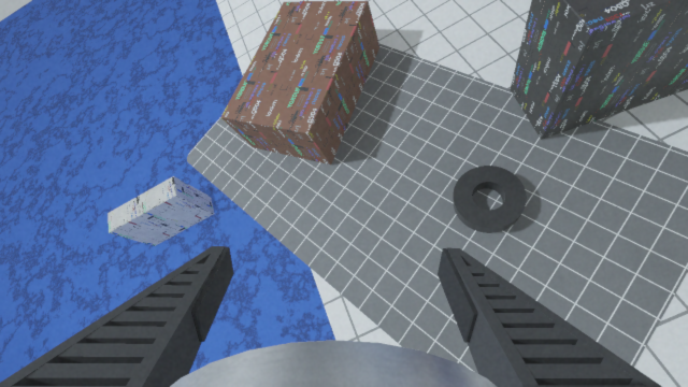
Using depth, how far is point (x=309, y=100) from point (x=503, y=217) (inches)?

about 10 inches

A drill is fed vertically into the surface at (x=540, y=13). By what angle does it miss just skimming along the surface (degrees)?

about 0°

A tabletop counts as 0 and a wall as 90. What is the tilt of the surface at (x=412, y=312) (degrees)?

about 0°

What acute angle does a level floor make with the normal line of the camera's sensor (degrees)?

about 62°

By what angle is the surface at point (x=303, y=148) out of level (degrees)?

about 90°

